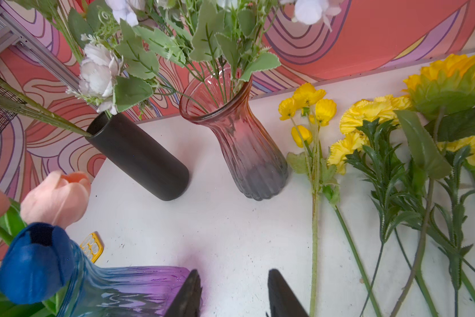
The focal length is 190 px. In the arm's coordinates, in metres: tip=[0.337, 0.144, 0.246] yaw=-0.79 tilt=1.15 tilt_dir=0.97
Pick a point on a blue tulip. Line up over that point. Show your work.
Blue tulip: pixel (34, 263)
Spot straight below the gripper: (298, 310)
Gap right in the picture ≈ -0.109 m
Gap up in the picture ≈ 0.008 m
Picture right, in the arm's axes = (cos(yaw), sin(yaw)) = (cos(-0.79), sin(-0.79)) = (0.704, -0.710)
Picture up, in the arm's axes = (-sin(yaw), cos(yaw)) = (0.710, 0.704)
Move = gap right × picture right + gap up × picture up = -0.109 × (0.704, -0.710) + 0.008 × (0.710, 0.704) = (-0.071, 0.083) m
New position = tip + move = (0.337, 0.144) + (-0.071, 0.083) = (0.266, 0.227) m
Length of the move = √((-0.071)² + 0.083²) = 0.109 m
Lined up before moving (within 0.02 m)? 0.109 ≥ 0.02, so no
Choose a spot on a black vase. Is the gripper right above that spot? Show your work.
Black vase: pixel (137, 160)
Spot straight below the gripper: (298, 310)
Gap right in the picture ≈ -0.253 m
Gap up in the picture ≈ 0.231 m
Picture right, in the arm's axes = (cos(yaw), sin(yaw)) = (cos(-0.79), sin(-0.79)) = (0.704, -0.710)
Picture up, in the arm's axes = (-sin(yaw), cos(yaw)) = (0.710, 0.704)
Move = gap right × picture right + gap up × picture up = -0.253 × (0.704, -0.710) + 0.231 × (0.710, 0.704) = (-0.014, 0.342) m
New position = tip + move = (0.337, 0.144) + (-0.014, 0.342) = (0.323, 0.486) m
Length of the move = √((-0.014)² + 0.342²) = 0.342 m
Lined up (within 0.02 m)? 0.342 ≥ 0.02, so no
